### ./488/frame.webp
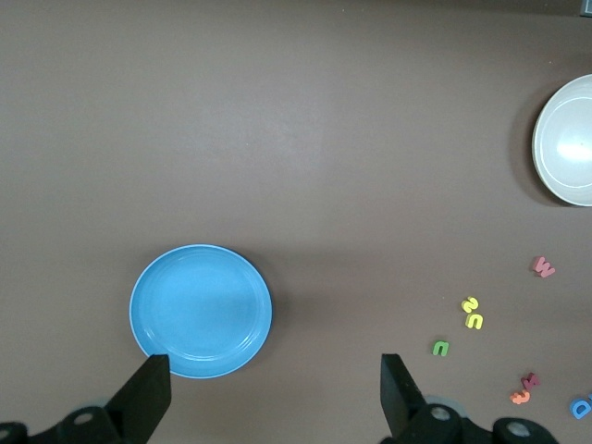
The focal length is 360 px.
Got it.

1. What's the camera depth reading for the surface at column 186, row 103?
around 0.495 meters
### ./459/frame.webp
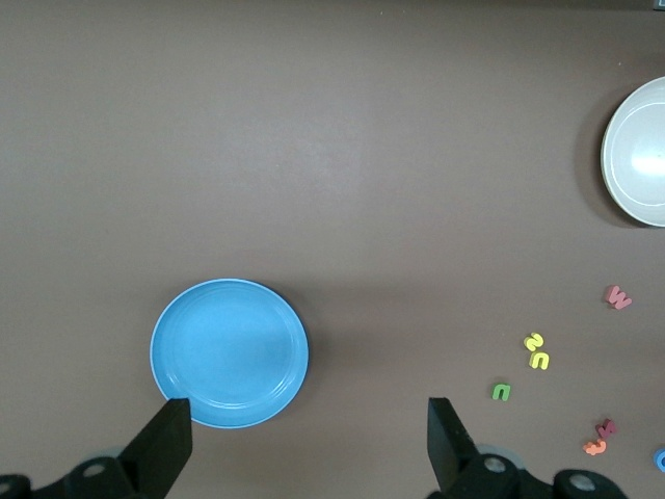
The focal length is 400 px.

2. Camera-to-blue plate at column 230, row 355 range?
around 0.532 meters
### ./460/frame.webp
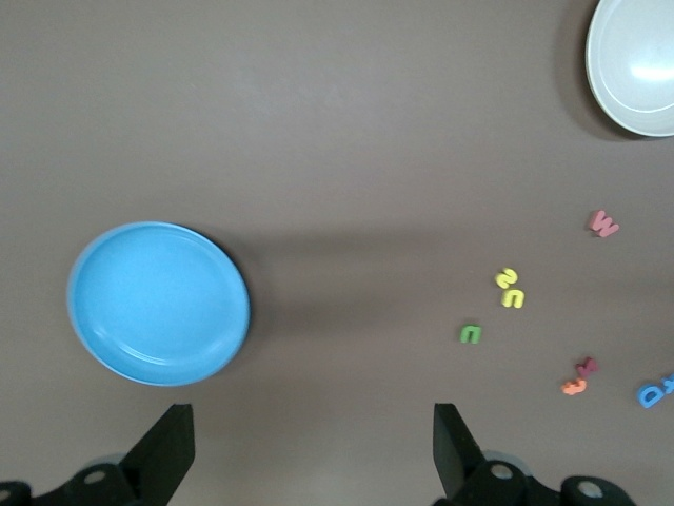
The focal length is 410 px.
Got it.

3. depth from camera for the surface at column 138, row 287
around 0.478 meters
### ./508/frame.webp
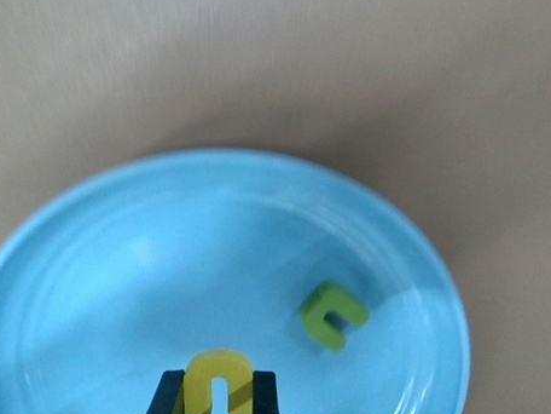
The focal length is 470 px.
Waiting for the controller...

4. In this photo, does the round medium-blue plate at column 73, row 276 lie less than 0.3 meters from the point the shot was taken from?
yes
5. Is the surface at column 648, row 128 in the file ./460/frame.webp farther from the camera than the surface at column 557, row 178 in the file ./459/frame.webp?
no
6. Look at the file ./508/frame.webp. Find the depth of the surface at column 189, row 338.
around 0.195 meters
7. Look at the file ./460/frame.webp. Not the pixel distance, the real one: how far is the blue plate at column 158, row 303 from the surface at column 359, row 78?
around 0.347 meters
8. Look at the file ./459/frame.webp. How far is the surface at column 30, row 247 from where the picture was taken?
around 0.502 meters
